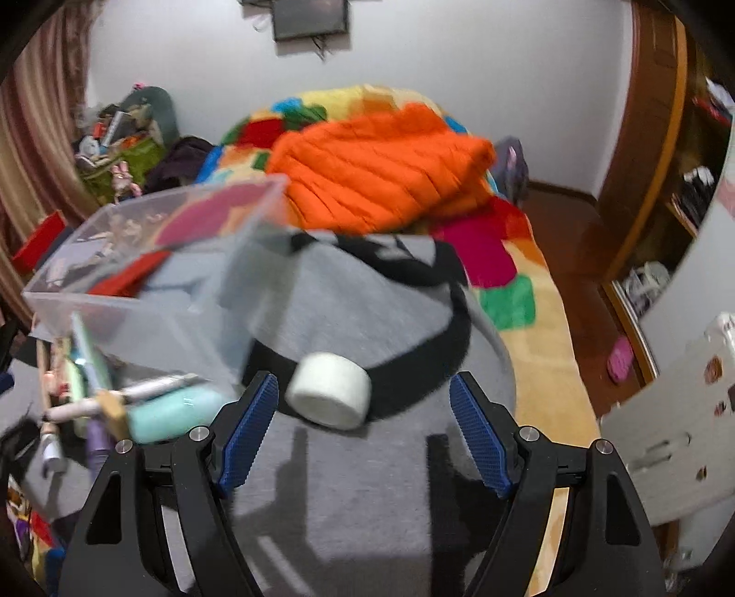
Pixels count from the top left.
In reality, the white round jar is 0.041 m wide.
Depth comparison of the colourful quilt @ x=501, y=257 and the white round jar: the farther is the colourful quilt.
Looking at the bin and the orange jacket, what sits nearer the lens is the bin.
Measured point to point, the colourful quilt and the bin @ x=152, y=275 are 0.511 m apart.
